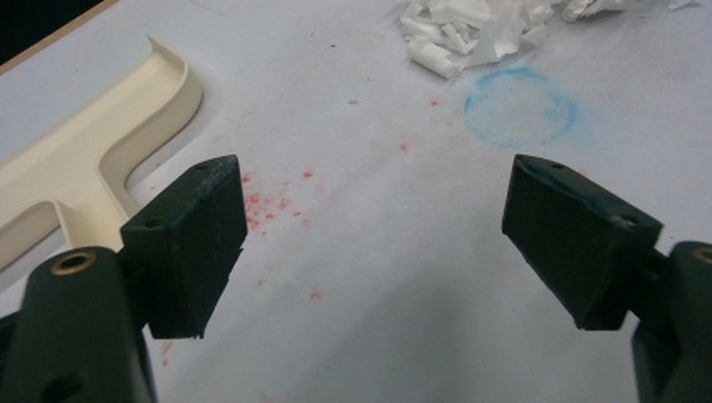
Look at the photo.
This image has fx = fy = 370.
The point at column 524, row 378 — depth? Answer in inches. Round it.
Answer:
4 in.
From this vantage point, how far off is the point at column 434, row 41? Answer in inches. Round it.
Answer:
8 in.
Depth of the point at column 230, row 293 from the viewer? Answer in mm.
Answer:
146 mm.
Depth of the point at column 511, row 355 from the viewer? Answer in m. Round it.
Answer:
0.11 m.
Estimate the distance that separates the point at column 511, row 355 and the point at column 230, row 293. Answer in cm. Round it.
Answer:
10 cm.
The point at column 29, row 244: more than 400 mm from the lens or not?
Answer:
No.
